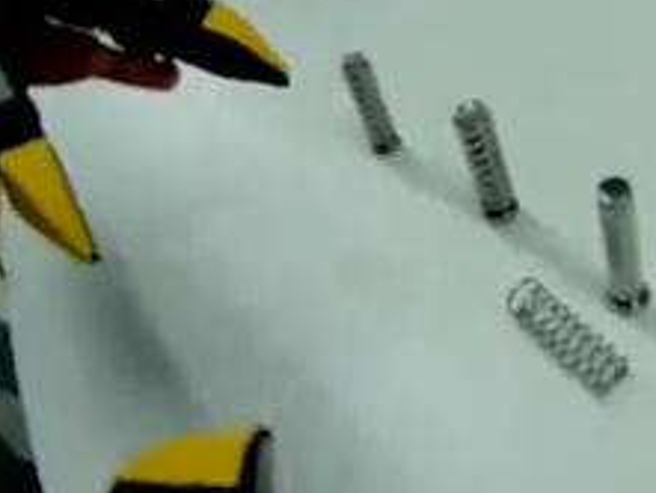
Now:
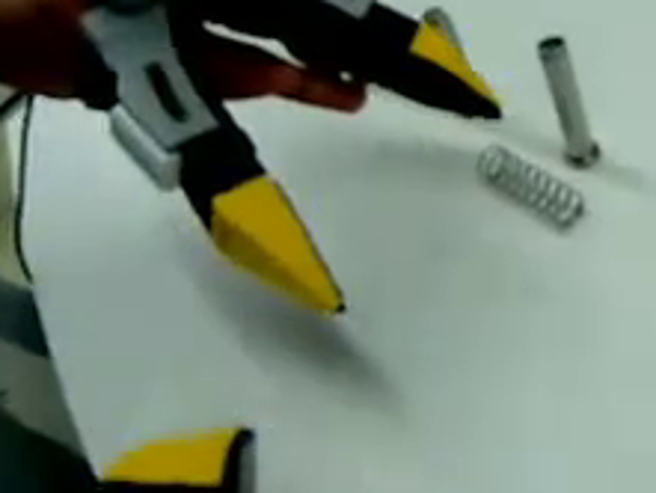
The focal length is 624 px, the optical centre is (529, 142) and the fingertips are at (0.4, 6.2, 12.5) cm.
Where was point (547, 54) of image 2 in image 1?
[609, 196]
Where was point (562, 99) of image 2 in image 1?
[614, 236]
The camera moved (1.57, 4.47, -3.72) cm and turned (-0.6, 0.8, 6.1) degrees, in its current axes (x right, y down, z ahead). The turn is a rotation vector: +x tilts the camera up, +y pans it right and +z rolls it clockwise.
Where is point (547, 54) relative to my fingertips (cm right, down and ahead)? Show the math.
Match in image 1: (609, 196)
Lens distortion: small
With the camera's turn undone = (609, 196) rotated by (0.6, -0.8, -6.1) degrees = (605, 181)
Disparity in y = 181 - 54 = 127 px
Pixels from centre = 181 - 142 = 39 px
Depth = (focal length × move down - pixels from centre × move ahead) / disparity = (624 × 4.47 - 39 × (-3.72)) / 127 = (2789.28 - (-145.08)) / 127 = 2934.36 / 127 = 23.1 cm
Right of the camera = (x - centre x) × depth / focal length = (547 - 529) × 23.1 / 624 = 0.7 cm
Down from the camera = (y - centre y) × depth / focal length = (54 - 142) × 23.1 / 624 = -3.3 cm
From the fingertips = (right, down, depth) - fingertips = (0.7, -3.3, 23.1) - (0.4, 6.2, 12.5) = (0.3, -9.5, 10.6) cm
Between the fingers? no
